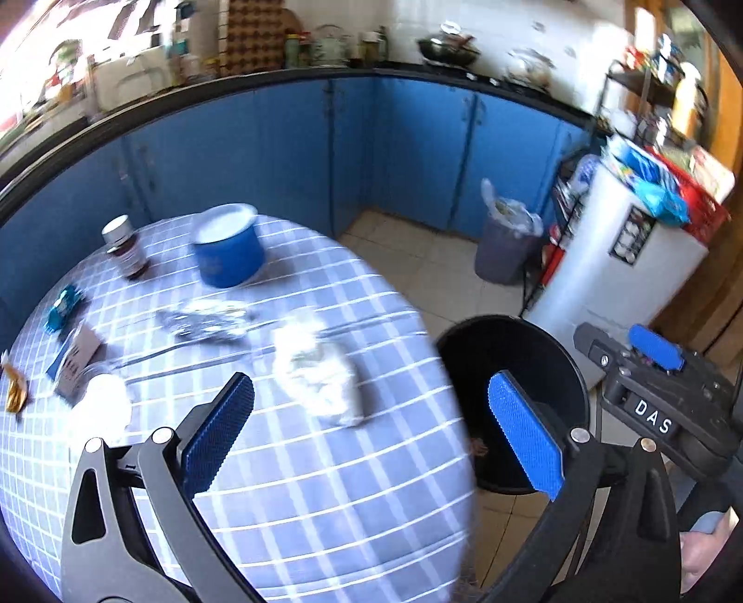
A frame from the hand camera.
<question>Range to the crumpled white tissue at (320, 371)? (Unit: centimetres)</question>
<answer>It's roughly 18.0cm from the lens.</answer>
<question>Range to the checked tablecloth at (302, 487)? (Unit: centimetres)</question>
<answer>It's roughly 14.5cm from the lens.</answer>
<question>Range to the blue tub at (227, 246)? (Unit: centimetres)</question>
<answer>It's roughly 23.0cm from the lens.</answer>
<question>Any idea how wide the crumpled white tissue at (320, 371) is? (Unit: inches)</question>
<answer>Probably around 2.0in.</answer>
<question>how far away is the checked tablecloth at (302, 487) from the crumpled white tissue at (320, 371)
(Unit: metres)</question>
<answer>Roughly 0.078m.</answer>
